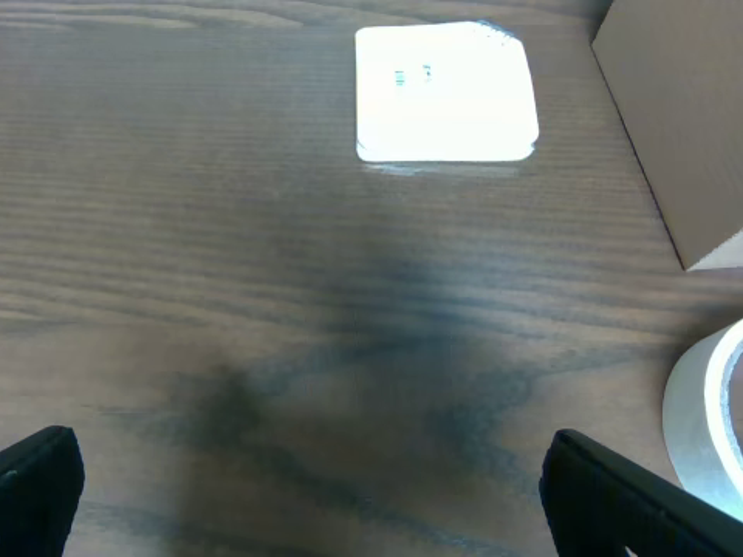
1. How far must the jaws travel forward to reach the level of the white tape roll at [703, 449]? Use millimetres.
approx. 44 mm
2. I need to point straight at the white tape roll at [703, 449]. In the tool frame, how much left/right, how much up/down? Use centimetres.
right 12.3 cm / down 4.2 cm
